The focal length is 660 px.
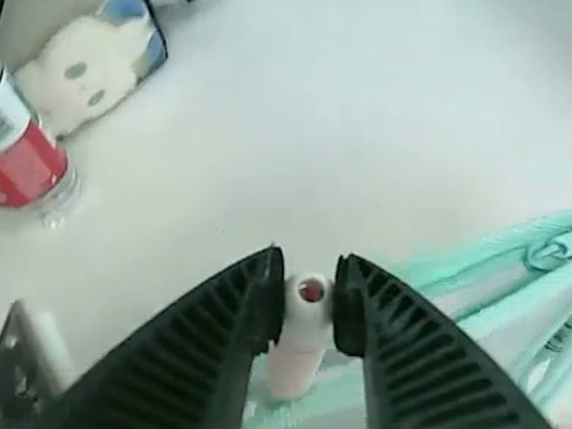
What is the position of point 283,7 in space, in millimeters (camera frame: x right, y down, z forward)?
(-3, -170, 531)

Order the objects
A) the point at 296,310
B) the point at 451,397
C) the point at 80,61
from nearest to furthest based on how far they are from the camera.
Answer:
the point at 451,397 → the point at 296,310 → the point at 80,61

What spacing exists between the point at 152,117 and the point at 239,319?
0.40 m

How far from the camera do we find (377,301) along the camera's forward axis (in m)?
0.12

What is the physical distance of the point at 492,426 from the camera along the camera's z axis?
89 millimetres

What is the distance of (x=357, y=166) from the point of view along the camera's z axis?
0.45 meters

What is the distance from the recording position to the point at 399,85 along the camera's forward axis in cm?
48.1

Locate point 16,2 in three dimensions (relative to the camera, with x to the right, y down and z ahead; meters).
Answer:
(-0.158, -0.125, 0.386)

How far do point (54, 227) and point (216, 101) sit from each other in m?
0.14

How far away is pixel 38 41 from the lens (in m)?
0.41

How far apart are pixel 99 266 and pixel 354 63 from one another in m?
0.23

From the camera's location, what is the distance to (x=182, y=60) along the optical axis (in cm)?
51.5

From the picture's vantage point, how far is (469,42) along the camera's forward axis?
0.49 m

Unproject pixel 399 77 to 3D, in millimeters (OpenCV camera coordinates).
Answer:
(85, -102, 483)

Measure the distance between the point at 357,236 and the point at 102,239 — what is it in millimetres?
166

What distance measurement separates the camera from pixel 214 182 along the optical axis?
1.495ft

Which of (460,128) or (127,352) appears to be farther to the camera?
(460,128)

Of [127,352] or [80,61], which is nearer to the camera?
[127,352]

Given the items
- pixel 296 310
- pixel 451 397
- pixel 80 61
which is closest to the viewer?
pixel 451 397

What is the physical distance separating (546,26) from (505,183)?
0.463 feet

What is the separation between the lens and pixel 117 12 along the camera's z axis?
0.43m

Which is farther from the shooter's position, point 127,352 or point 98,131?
point 98,131
